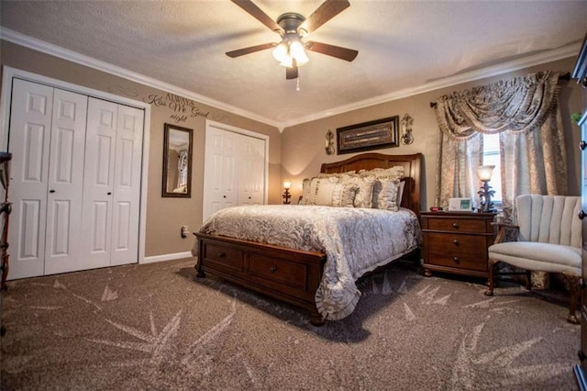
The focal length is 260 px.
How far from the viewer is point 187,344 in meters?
1.43

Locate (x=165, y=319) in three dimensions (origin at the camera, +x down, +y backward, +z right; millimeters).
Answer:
(837, -1726, -862)

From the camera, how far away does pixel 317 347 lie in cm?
142

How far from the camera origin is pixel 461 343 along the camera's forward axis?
4.83 ft

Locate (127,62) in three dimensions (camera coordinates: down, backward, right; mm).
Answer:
(-1559, -3014, -1947)

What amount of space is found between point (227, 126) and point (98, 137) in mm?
1817

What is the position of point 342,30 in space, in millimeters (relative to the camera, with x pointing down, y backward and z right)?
(-1534, -2387, 457)

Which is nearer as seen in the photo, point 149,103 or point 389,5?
point 389,5

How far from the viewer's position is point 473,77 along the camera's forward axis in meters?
3.12

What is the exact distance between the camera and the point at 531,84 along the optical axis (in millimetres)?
2678

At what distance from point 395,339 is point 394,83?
123 inches

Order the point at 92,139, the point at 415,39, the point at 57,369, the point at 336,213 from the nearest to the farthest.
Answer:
the point at 57,369, the point at 336,213, the point at 415,39, the point at 92,139

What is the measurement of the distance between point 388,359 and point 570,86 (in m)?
3.23

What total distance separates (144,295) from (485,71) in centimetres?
432

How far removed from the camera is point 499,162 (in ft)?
9.64

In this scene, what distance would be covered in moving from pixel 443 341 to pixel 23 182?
12.7ft

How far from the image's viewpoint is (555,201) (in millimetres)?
2389

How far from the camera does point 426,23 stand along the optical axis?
226cm

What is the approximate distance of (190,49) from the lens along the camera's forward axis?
2.72 metres

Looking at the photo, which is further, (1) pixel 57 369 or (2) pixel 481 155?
(2) pixel 481 155

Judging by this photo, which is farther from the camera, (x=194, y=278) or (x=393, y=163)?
(x=393, y=163)

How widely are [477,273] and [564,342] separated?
1.08m

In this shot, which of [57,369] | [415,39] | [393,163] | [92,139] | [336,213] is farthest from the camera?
[393,163]
